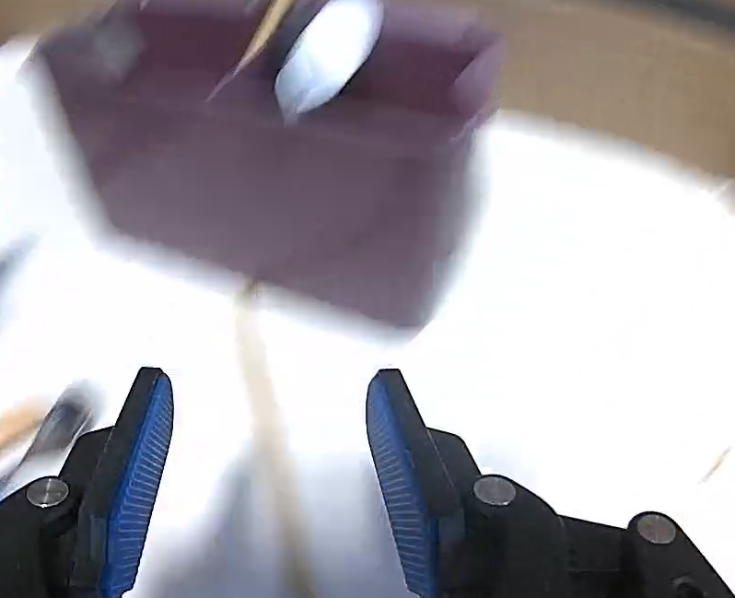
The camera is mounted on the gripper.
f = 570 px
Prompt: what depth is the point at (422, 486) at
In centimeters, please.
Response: About 8.3 centimeters from the camera.

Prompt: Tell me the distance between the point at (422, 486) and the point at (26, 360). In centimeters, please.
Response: It comes to 20.5 centimeters.

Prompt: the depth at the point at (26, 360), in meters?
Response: Around 0.216 meters.

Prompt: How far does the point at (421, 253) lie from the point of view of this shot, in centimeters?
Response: Estimated at 20.2 centimeters.

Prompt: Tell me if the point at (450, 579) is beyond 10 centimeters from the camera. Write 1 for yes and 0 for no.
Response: 0

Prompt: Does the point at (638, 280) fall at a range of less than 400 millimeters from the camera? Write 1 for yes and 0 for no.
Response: 1

